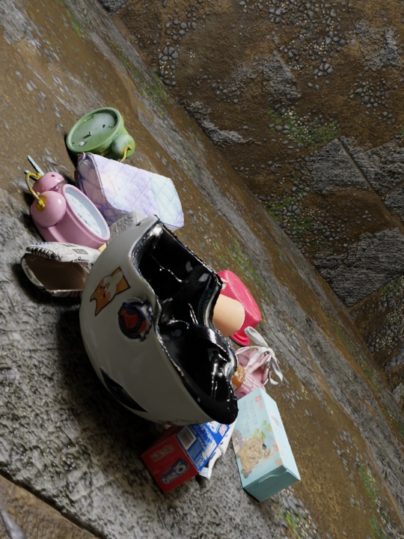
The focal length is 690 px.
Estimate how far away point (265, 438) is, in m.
1.058
